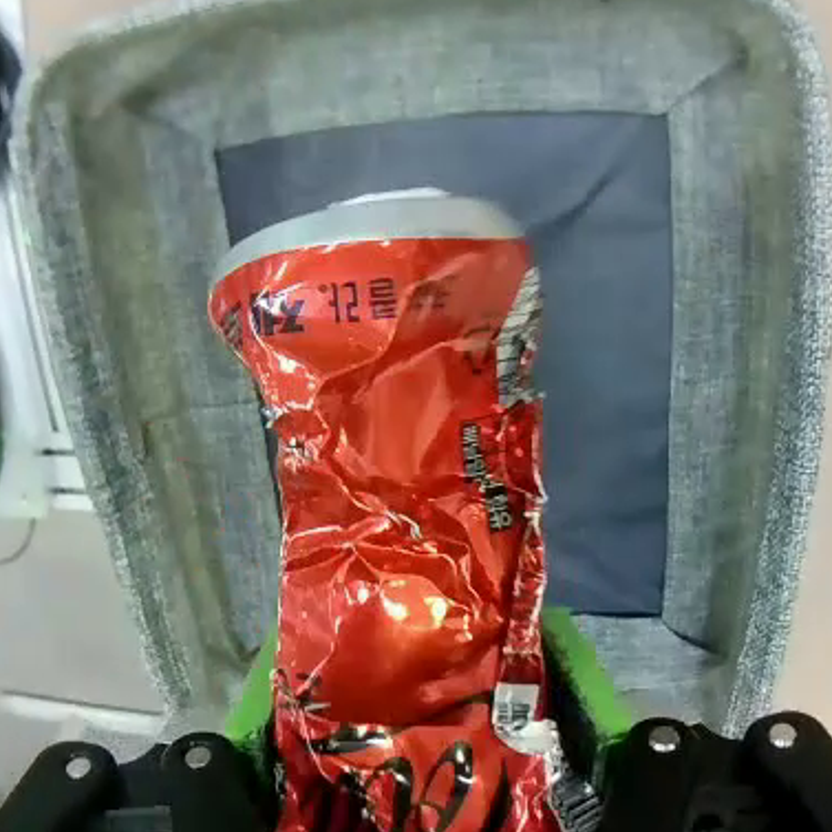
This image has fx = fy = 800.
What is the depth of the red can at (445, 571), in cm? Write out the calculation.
True size ~ 4.1 cm
Opposite edges: (281, 581), (543, 566)
Size in the image = sqrt((543 - 281)**2 + (581 - 566)**2) = 262 px
Depth = focal length * true size / size in the image = 800 * 4.1 / 262 = 12.5 cm
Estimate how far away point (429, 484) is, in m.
0.122
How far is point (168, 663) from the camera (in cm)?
29.1
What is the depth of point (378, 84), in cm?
25.4
